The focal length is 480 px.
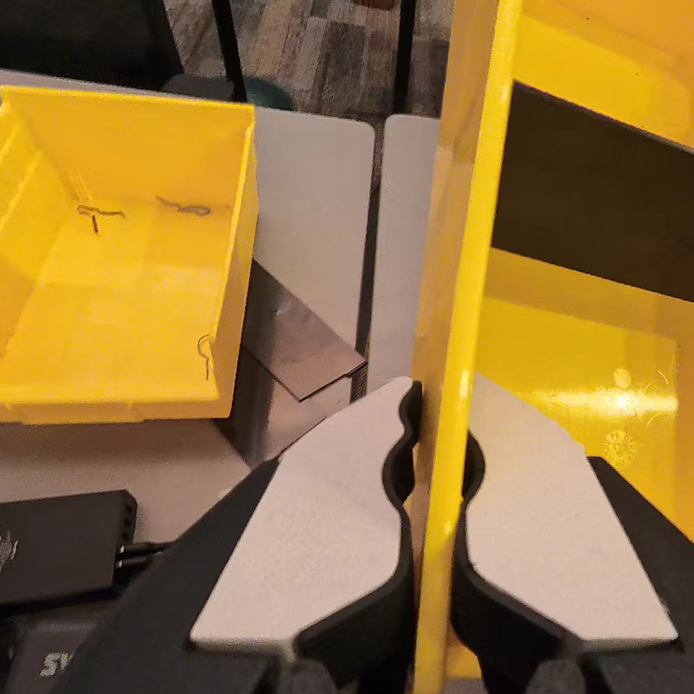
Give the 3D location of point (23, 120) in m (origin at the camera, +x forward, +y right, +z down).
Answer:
(0.532, -0.277, -0.193)

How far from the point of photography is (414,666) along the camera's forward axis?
8.3 cm

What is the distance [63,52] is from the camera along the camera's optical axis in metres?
0.937

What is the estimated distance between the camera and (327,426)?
104 mm

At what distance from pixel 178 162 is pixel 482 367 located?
46.4 centimetres

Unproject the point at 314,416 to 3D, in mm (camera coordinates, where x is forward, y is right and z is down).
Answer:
(423, -22, 64)

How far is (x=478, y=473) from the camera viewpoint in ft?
0.284

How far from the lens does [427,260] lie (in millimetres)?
158

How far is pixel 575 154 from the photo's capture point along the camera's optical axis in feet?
0.468

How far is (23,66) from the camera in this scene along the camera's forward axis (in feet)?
3.151

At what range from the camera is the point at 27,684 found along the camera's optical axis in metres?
0.262

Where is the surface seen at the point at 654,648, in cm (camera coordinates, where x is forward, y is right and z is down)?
(5.1, 3.9, 3.9)

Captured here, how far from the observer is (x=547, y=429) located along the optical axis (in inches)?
3.68
